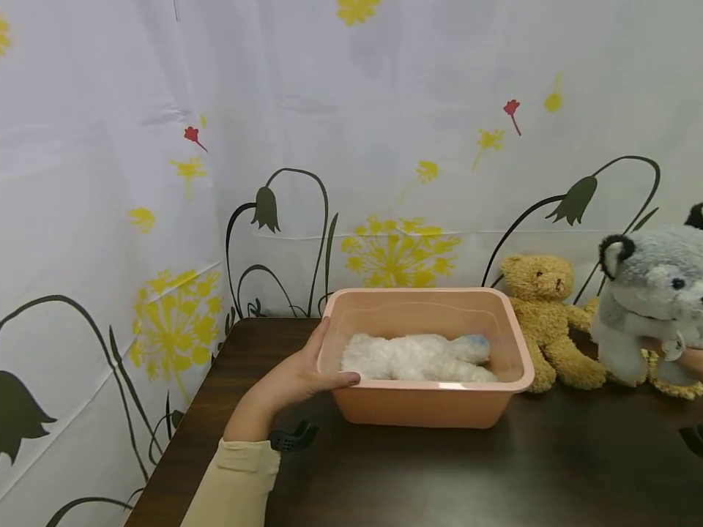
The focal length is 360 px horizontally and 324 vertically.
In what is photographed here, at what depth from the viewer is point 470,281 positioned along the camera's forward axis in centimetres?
80.0

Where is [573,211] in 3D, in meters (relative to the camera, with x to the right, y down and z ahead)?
(0.441, -0.114, 0.688)

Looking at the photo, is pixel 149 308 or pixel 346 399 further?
pixel 149 308

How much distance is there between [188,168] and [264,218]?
18.3cm

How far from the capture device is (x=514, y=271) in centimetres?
72.0

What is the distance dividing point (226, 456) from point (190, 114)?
55.6 centimetres

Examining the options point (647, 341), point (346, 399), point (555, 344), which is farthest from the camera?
point (555, 344)

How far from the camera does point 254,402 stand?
46.5 centimetres

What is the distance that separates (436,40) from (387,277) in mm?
493

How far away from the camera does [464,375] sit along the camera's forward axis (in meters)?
0.631

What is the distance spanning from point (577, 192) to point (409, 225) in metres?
0.326

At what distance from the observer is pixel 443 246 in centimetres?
75.7

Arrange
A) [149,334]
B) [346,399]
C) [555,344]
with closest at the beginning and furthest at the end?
1. [346,399]
2. [149,334]
3. [555,344]

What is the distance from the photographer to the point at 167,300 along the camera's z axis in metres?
0.659

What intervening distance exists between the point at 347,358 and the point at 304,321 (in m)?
0.269

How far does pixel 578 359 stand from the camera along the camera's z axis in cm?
63.3

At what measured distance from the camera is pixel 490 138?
615 mm

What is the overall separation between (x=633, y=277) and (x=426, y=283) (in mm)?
461

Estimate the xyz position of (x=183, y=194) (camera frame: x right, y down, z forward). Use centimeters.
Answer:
(-28.5, -12.9, 62.1)

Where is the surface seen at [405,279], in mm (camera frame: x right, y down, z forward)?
(122, 39, 802)

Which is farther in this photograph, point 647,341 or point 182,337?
point 182,337

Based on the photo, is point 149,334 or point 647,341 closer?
point 647,341

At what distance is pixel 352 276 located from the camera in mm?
812
